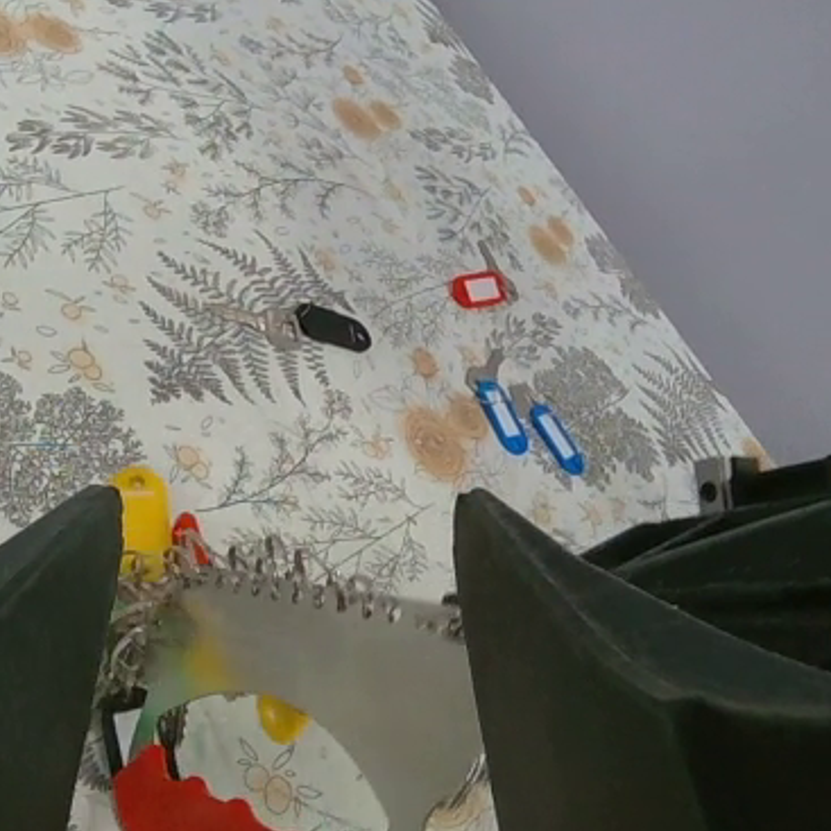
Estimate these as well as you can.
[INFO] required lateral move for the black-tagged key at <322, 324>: Right
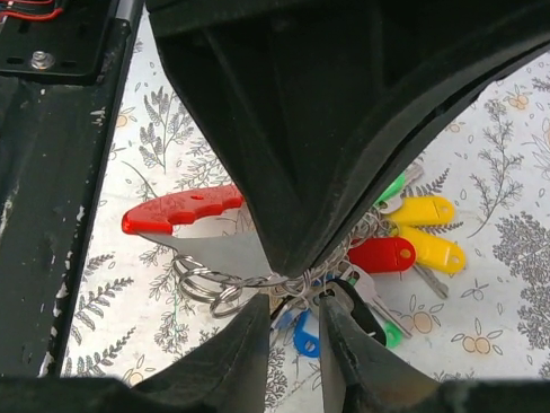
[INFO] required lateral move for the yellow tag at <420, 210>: Right
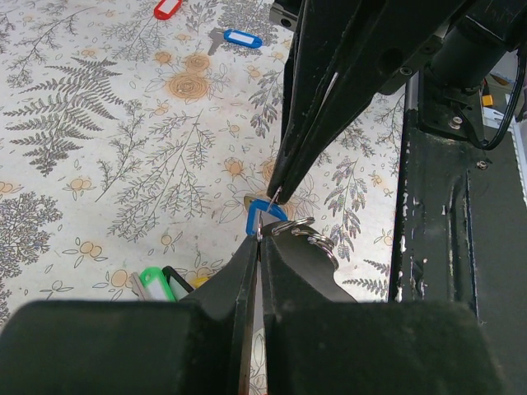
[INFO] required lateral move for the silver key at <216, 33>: Left
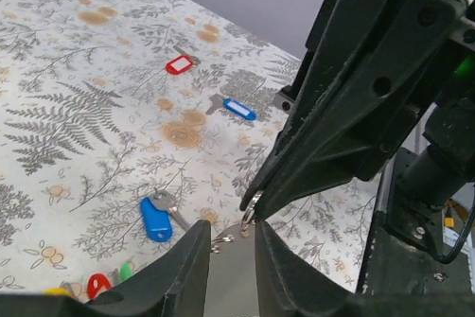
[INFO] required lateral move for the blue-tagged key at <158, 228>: Left
